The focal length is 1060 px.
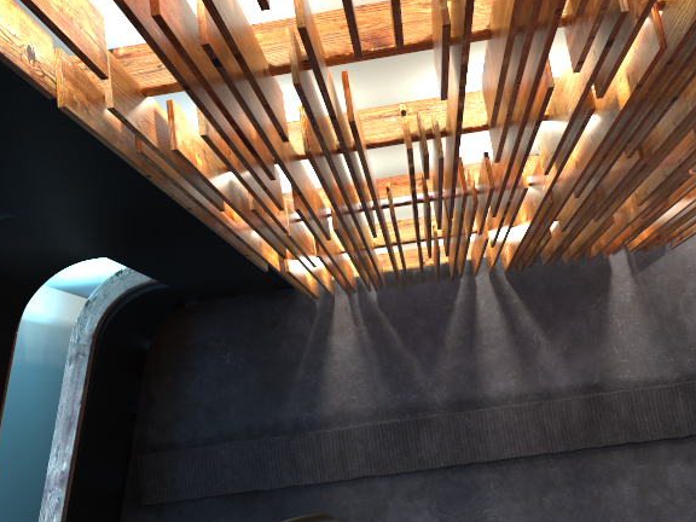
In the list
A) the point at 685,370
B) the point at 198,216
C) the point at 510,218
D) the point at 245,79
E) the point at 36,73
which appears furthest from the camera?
the point at 685,370

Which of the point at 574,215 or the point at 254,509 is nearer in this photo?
the point at 574,215

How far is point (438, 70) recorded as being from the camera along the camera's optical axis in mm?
3771

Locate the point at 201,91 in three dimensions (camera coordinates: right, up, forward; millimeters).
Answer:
(-497, 575, 3534)

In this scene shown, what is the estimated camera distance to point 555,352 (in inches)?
387

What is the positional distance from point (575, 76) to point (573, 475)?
617 centimetres

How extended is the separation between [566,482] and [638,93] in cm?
595

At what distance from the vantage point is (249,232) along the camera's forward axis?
6.61 metres

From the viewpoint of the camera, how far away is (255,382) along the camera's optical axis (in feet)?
32.8

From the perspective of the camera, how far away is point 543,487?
9.70 metres

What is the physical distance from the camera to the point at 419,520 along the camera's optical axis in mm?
9743

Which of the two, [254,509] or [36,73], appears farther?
[254,509]

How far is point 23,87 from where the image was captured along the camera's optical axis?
3.48 meters

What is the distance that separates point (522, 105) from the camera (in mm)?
4299

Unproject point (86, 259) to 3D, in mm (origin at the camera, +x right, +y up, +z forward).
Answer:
(-1700, 12, 6835)

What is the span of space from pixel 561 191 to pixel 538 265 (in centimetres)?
354

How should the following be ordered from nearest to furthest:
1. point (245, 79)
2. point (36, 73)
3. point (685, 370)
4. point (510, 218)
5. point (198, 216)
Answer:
point (36, 73) → point (245, 79) → point (198, 216) → point (510, 218) → point (685, 370)

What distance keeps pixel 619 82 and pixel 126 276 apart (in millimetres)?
5156

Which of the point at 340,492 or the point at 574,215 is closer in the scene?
the point at 574,215

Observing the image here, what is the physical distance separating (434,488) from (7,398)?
3934 millimetres

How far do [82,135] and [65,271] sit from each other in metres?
6.46

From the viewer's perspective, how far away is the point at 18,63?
2.97 m

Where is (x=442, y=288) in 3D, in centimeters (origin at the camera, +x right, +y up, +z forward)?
(87, -24, 999)
